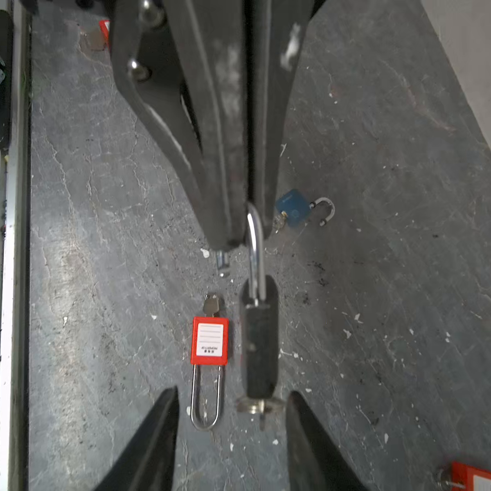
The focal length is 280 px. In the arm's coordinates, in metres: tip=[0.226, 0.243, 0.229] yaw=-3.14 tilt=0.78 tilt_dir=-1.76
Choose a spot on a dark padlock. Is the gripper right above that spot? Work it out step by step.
Dark padlock: pixel (258, 311)
Where the gripper would land: (192, 358)
Gap right in the picture ≈ 0.004 m
Gap up in the picture ≈ 0.026 m
Picture right, in the arm's axes = (cos(yaw), sin(yaw)) = (cos(-3.14), sin(-3.14)) = (-1.000, -0.002)
Picture up, in the arm's axes = (-sin(yaw), cos(yaw)) = (0.002, -1.000)
Move = gap right × picture right + gap up × picture up = 0.004 × (-1.000, -0.002) + 0.026 × (0.002, -1.000) = (-0.004, -0.026) m
Target = tip + move = (0.226, 0.243) + (-0.004, -0.026) = (0.222, 0.217) m
Distance to move = √((-0.004)² + (-0.026)²) = 0.026 m
Lined up (within 0.02 m)? 0.026 ≥ 0.02, so no
